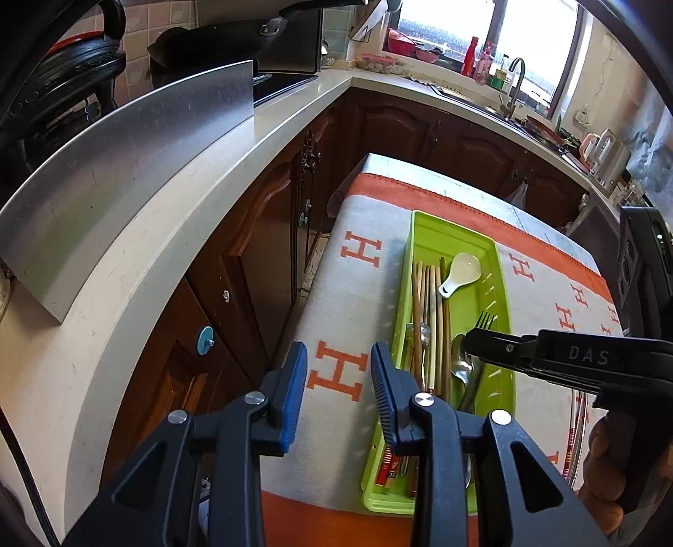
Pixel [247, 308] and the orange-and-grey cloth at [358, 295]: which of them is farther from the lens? pixel [247, 308]
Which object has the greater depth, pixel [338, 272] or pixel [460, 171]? pixel [460, 171]
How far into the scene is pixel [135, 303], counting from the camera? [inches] 5.0 inches
